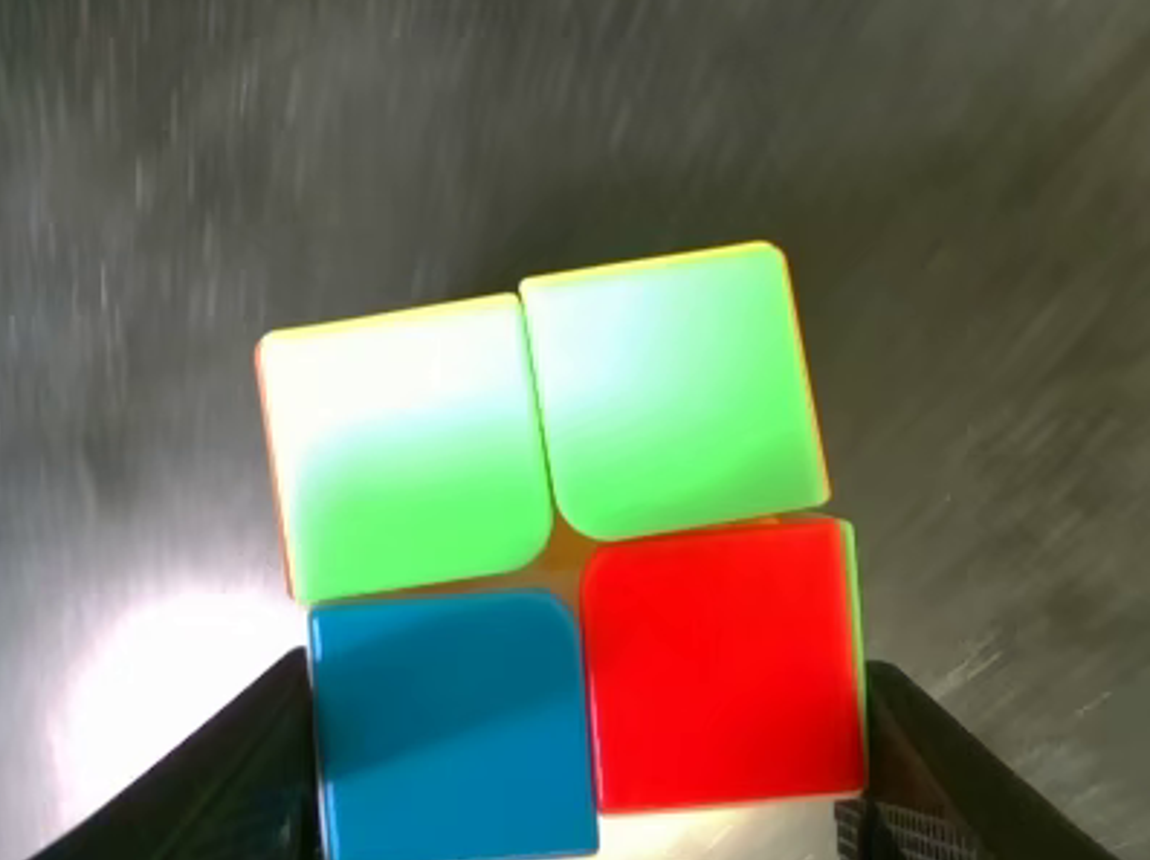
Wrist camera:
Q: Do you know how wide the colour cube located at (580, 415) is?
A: 47 mm.
